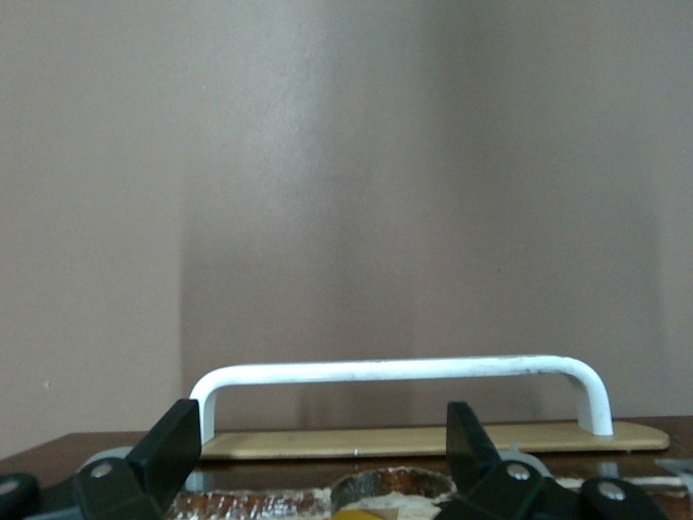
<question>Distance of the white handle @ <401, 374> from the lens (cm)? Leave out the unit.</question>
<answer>21.8</answer>
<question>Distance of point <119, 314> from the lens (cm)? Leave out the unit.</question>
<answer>32.0</answer>
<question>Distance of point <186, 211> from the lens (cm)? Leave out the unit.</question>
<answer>32.2</answer>
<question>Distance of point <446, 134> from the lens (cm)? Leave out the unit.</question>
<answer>31.6</answer>
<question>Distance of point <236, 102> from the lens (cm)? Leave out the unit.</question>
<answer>32.5</answer>
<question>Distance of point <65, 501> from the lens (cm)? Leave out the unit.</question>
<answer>9.9</answer>
